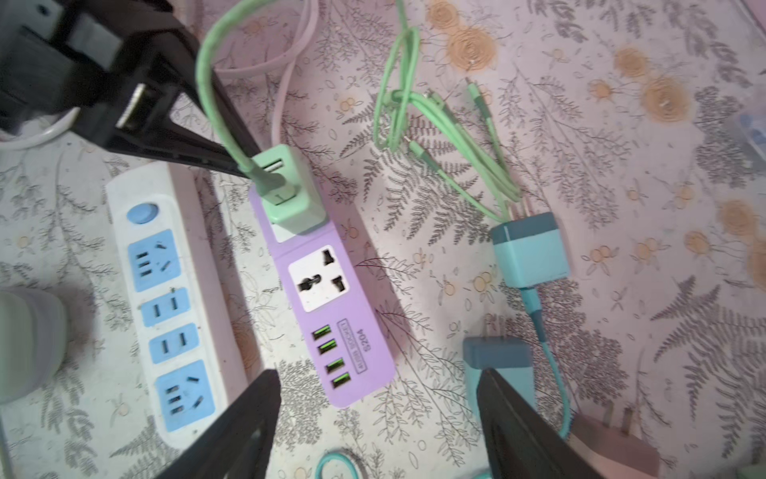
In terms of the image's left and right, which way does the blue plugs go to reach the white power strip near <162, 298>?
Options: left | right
left
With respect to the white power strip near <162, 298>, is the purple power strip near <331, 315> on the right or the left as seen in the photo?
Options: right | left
right
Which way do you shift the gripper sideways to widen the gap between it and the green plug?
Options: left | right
right
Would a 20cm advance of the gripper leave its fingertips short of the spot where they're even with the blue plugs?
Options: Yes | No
No
